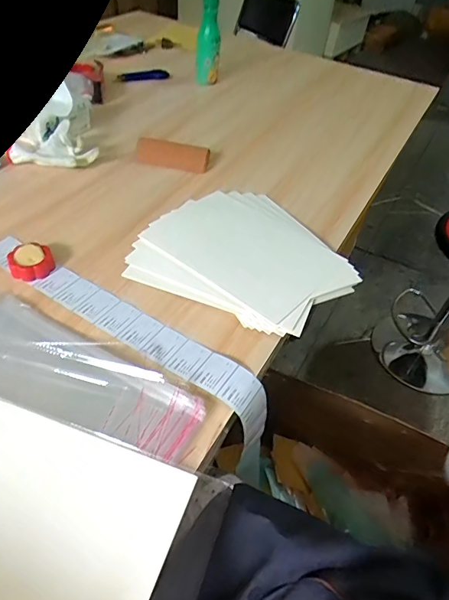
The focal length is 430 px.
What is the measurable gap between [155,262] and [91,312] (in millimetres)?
135

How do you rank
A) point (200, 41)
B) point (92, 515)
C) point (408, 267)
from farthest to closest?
point (408, 267) > point (200, 41) > point (92, 515)

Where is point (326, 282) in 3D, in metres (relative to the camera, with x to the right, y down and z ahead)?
(0.183, -0.030, 0.772)

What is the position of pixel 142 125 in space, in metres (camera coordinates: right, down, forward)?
(-0.229, -0.486, 1.211)

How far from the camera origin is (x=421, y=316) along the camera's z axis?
1.840 metres

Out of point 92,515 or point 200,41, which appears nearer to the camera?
point 92,515

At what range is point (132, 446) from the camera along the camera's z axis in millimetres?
473

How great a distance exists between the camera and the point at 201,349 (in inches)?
22.97

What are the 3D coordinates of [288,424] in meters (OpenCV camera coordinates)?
(0.160, 0.311, 1.056)

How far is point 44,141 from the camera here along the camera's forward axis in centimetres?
90.0

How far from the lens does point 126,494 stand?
444mm

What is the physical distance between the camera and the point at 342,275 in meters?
0.734

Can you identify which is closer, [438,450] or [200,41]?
[438,450]

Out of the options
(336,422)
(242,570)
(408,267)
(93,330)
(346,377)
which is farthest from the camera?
(408,267)

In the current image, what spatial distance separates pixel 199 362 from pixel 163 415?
0.314 ft

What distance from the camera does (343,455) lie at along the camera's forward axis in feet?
3.391

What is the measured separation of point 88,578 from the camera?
0.392 metres

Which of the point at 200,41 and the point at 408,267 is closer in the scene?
the point at 200,41

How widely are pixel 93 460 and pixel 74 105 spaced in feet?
2.550

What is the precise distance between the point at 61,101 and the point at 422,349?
53.41 inches

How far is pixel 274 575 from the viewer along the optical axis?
470 mm

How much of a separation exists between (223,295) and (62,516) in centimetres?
35.4

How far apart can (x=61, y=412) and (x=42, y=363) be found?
7.7cm
